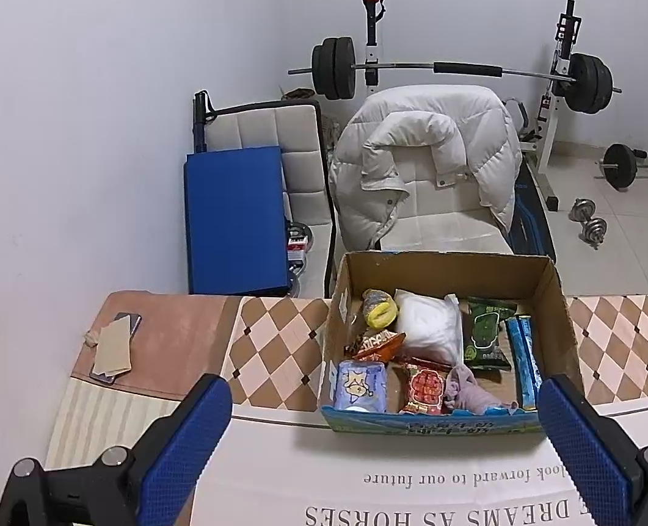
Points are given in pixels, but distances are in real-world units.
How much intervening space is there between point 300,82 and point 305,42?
0.739 ft

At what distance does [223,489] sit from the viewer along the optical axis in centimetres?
45.0

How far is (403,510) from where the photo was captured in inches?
15.70

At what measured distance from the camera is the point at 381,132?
95.0cm

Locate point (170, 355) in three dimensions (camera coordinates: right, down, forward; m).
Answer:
(-0.276, 0.160, 0.614)

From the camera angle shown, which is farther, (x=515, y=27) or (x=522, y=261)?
(x=515, y=27)

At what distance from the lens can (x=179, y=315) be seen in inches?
26.43

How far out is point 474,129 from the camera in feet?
3.159

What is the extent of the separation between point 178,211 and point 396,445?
84.0 centimetres

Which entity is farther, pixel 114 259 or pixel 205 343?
pixel 114 259

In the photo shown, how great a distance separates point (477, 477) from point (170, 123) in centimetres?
103.9

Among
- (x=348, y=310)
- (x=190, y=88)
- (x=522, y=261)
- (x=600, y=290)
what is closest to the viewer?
(x=522, y=261)

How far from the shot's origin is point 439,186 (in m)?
1.100

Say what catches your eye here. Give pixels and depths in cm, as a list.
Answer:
- tablecloth (441, 500): 39.8 cm
- small snack packets (423, 390): 46.9 cm

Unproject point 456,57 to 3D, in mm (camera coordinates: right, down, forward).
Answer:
(665, -1109, 1695)

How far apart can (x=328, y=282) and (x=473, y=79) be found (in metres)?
1.484

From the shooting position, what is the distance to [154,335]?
0.648 m

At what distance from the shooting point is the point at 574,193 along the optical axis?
5.728ft
